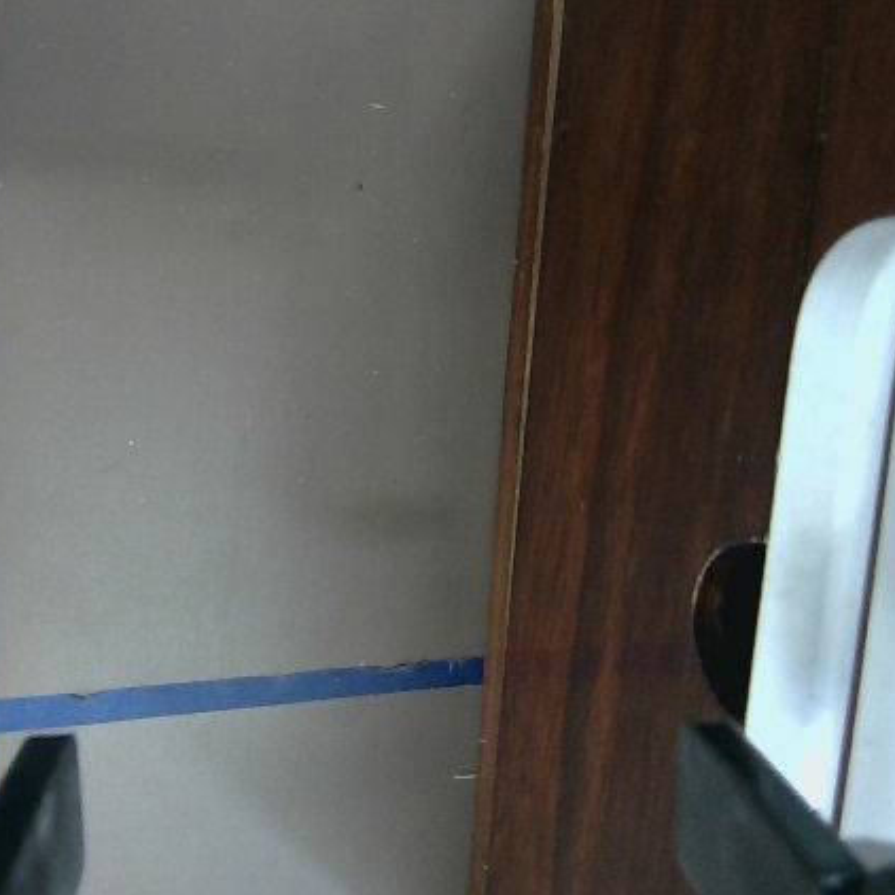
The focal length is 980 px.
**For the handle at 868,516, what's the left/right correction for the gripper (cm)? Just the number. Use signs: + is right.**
7.1

